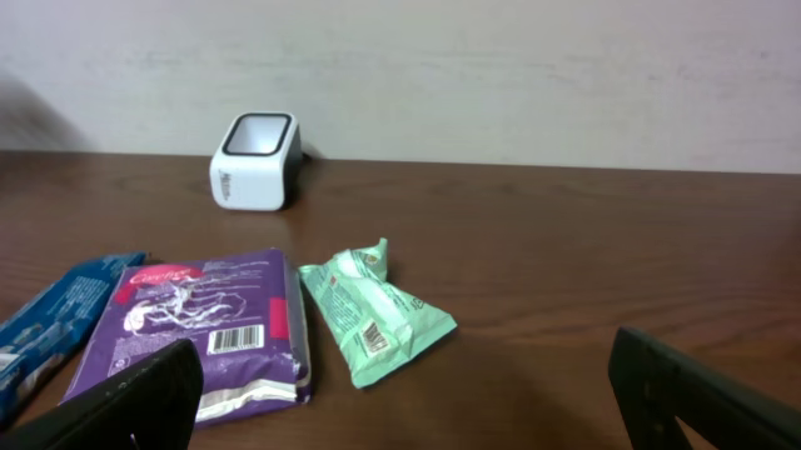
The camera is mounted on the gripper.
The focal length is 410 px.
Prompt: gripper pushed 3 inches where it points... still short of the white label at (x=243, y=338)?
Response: Yes

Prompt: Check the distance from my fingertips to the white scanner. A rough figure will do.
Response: Roughly 16 inches

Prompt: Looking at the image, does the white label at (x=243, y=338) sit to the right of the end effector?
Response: No

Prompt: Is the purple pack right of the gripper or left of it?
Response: Left

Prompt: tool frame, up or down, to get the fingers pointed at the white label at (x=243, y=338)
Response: Down

